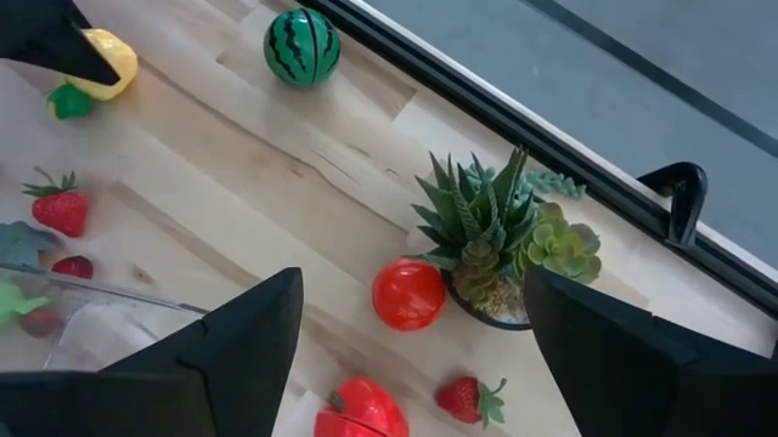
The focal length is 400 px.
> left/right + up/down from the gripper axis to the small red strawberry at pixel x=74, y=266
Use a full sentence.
To center the small red strawberry at pixel x=74, y=266 on the tool axis, the gripper moves 236 millimetres left and 76 millimetres down.
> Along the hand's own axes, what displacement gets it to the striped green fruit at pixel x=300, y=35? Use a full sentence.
Your fingertips get to the striped green fruit at pixel x=300, y=35 if you move the hand 78 millimetres left, 81 millimetres up and 239 millimetres forward.
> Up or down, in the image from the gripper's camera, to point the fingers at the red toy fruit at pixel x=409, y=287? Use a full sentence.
To line up on the red toy fruit at pixel x=409, y=287, the camera view shows the gripper should go down.
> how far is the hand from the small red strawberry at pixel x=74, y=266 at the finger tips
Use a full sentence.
From the end effector fingertips to the small red strawberry at pixel x=74, y=266 it is 293 millimetres.
